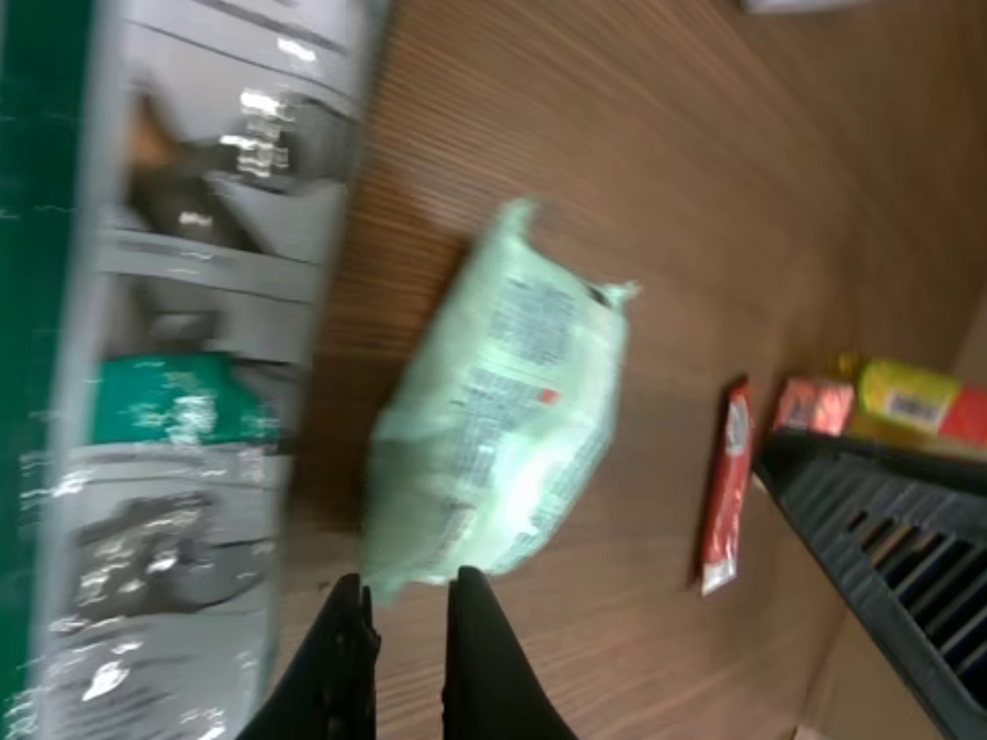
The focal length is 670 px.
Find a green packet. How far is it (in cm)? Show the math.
Position in the image: (171, 399)
Edges: (97, 399), (262, 399)
Size in the image = 262 - 97 = 165 px
Real size ≈ 3.5 cm
Distance = focal length · real size / size in the image = 670 · 3.5 / 165 = 14.2 cm
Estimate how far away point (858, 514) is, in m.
0.16
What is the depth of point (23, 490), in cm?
13.7
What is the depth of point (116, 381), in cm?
14.1
